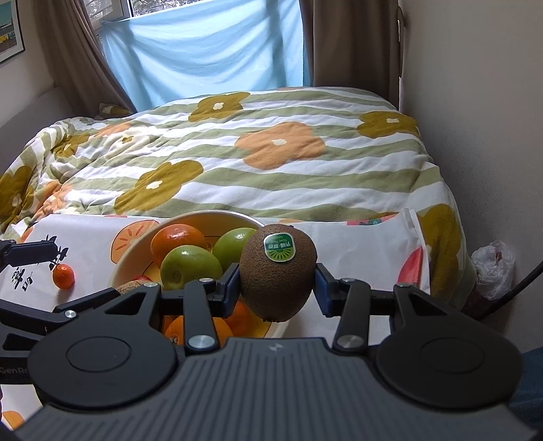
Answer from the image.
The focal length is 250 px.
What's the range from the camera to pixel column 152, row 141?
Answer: Roughly 967 millimetres
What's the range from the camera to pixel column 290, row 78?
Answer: Roughly 1374 millimetres
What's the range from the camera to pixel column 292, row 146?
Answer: Roughly 772 millimetres
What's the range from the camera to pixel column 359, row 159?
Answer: Roughly 681 millimetres
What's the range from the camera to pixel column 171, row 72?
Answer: Roughly 1340 millimetres
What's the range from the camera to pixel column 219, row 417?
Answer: Roughly 34 millimetres
